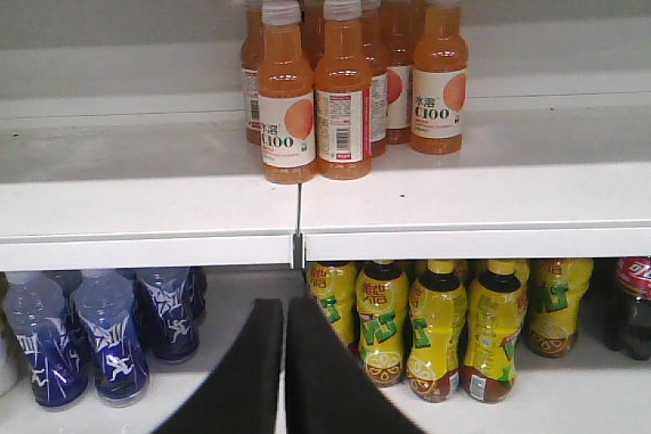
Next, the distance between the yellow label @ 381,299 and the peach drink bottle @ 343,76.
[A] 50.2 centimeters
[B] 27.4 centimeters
B
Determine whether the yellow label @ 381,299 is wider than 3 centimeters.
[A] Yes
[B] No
A
